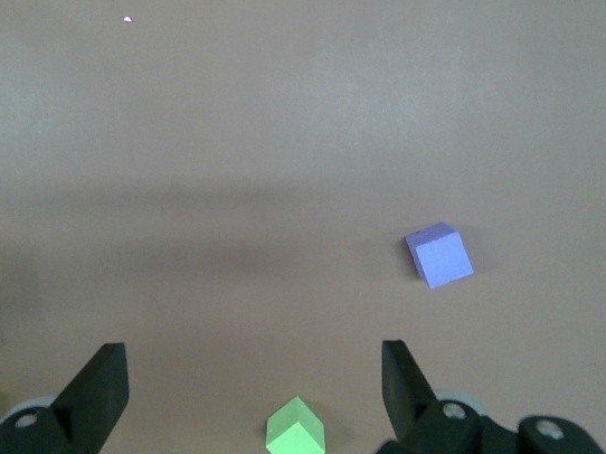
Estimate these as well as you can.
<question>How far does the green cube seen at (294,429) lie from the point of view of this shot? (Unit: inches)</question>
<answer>22.9 in.</answer>
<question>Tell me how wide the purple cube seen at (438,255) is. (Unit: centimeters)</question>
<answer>6.5 cm.</answer>
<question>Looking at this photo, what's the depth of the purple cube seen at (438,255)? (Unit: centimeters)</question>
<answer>54.5 cm.</answer>
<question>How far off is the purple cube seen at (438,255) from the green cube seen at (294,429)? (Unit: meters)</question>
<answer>0.305 m.</answer>
